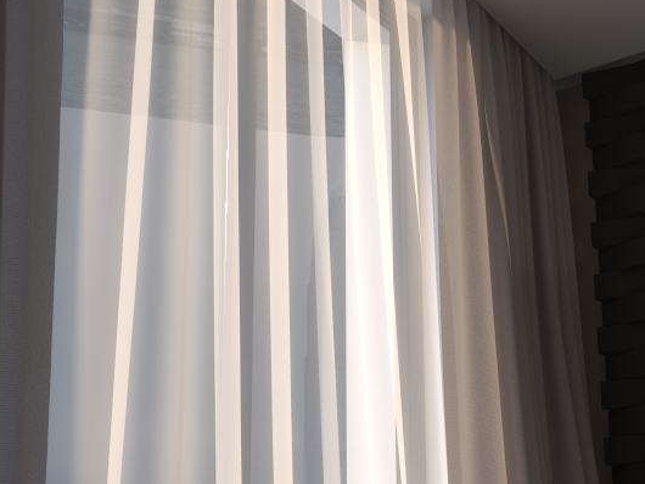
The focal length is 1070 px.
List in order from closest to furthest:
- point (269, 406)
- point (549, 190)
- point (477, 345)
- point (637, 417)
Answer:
point (269, 406) < point (477, 345) < point (637, 417) < point (549, 190)

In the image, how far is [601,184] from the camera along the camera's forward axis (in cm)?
389

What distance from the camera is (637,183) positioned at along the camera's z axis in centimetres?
383

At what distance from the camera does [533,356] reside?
3.48 m

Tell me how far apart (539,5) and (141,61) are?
6.13 ft

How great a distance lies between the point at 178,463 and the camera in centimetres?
206

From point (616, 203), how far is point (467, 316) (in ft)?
3.25

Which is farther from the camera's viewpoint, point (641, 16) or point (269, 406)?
point (641, 16)

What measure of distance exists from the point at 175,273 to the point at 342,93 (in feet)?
2.84

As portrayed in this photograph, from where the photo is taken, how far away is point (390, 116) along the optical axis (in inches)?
120

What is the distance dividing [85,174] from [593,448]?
88.1 inches

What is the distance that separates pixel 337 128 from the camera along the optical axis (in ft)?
9.10

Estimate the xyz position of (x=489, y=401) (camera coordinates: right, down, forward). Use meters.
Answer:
(0.49, 0.47, 3.10)

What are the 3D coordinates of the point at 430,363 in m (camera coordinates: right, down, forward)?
(0.30, 0.34, 2.98)

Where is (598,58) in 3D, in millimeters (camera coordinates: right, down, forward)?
(1030, -688, 3951)

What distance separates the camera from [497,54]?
12.1 ft

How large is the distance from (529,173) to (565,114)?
0.50 metres

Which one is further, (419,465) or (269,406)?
(419,465)

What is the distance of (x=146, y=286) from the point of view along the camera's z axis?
2.13 metres

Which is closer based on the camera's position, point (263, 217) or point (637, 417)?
point (263, 217)

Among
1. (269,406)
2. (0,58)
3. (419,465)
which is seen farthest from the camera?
(419,465)

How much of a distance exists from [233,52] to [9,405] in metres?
1.00

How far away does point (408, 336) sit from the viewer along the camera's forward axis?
2.94 metres
